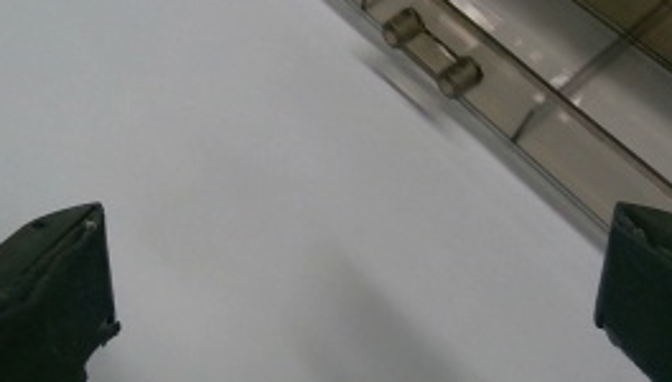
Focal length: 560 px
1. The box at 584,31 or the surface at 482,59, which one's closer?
The surface at 482,59.
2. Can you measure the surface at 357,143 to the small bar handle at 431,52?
3.7 centimetres.
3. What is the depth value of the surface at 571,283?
16.4 centimetres.
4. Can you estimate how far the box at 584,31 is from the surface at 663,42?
2.6 centimetres.
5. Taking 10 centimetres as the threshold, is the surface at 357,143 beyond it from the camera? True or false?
True.
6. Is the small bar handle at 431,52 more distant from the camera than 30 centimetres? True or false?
False.
